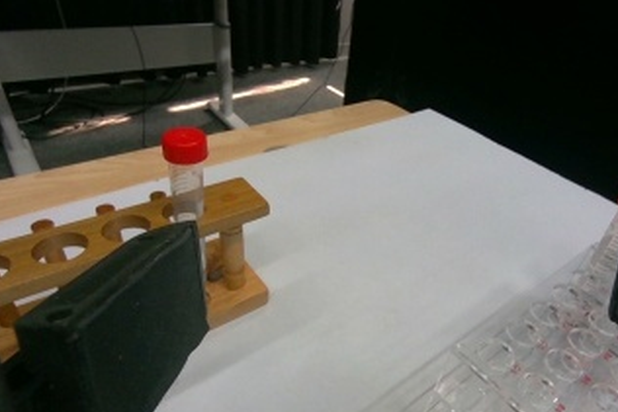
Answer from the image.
width of the red cap near (184, 139): 2.0 cm
camera-to-red cap near (184, 139) distance: 20.6 cm
sensor-to-wooden rack distance: 18.9 cm
